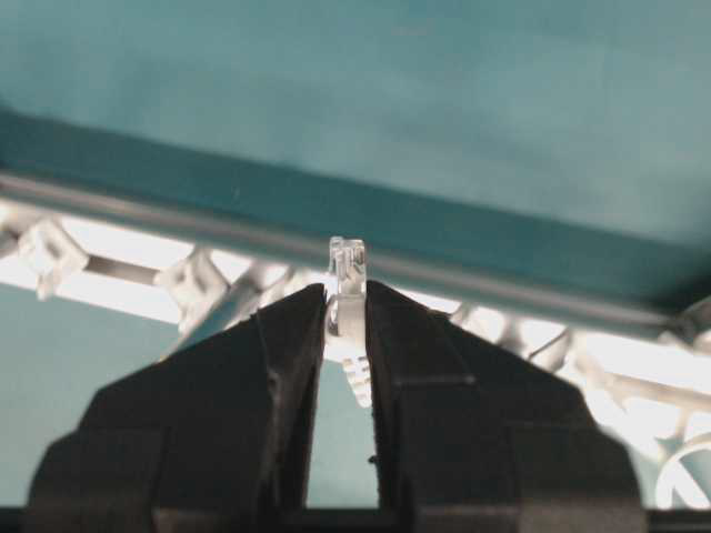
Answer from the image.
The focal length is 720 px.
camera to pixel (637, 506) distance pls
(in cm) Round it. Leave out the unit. 7
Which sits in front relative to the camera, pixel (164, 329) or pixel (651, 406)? pixel (651, 406)
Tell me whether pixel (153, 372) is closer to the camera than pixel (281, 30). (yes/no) Yes.
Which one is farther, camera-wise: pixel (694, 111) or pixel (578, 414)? pixel (694, 111)
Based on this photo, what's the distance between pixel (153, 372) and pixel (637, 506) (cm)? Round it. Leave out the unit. 6
